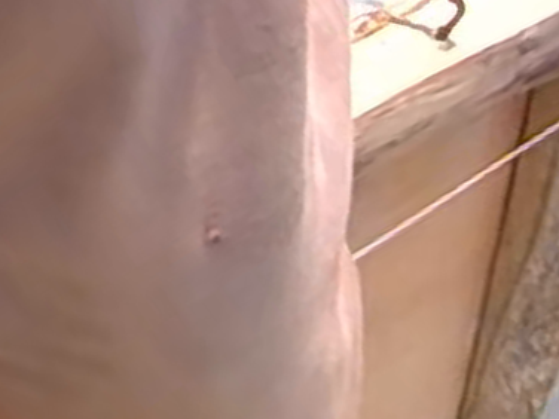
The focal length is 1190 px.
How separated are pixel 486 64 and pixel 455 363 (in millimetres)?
245

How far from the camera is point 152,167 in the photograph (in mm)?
192

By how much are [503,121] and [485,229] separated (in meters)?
0.077

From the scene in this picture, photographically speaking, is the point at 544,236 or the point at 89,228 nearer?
the point at 89,228

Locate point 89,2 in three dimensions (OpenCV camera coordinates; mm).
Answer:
(-27, -29, 167)

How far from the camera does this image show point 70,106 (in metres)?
0.180

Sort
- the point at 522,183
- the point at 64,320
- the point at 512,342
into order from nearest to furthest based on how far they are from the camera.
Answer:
the point at 64,320 → the point at 522,183 → the point at 512,342

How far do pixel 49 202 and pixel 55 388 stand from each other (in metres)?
0.061

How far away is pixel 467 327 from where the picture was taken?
61.0 centimetres

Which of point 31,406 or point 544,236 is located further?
point 544,236

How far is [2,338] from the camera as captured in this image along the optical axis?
9.31 inches

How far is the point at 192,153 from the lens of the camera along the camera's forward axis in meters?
0.193

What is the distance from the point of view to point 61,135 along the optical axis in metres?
0.185

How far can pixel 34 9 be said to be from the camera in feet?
0.543

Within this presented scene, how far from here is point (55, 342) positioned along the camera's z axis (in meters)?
0.228

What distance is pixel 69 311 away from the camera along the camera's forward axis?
21.7cm

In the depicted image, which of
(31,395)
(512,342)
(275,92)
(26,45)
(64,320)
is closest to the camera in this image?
(26,45)

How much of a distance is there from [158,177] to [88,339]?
0.044 meters

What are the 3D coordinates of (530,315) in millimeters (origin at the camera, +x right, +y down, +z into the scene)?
(127, 54, 607)

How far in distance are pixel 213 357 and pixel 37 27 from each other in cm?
7.8

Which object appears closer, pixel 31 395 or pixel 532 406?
pixel 31 395

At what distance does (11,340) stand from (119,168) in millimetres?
62

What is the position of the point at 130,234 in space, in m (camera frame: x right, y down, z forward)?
(-0.025, 0.004, 0.200)
